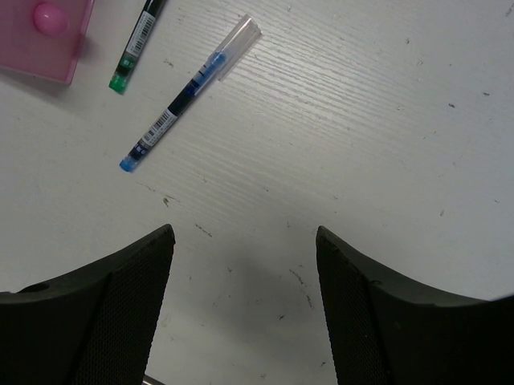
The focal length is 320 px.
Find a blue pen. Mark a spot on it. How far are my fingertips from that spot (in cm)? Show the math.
Where the fingertips would meet: at (243, 232), depth ~ 14.9 cm
Blue pen: at (245, 34), depth ~ 21.7 cm
Forward = object depth - fingertip depth = 21.7 - 14.9 = 6.8 cm
Right of the fingertips ~ -0.2 cm
Down from the fingertips ~ -13.0 cm
Total distance = sqrt(forward**2 + right**2 + down**2) = sqrt(6.8**2 + (-0.2)**2 + (-13.0)**2) = 14.7 cm
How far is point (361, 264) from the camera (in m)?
0.10
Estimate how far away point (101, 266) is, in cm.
9.4
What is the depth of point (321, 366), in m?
0.25
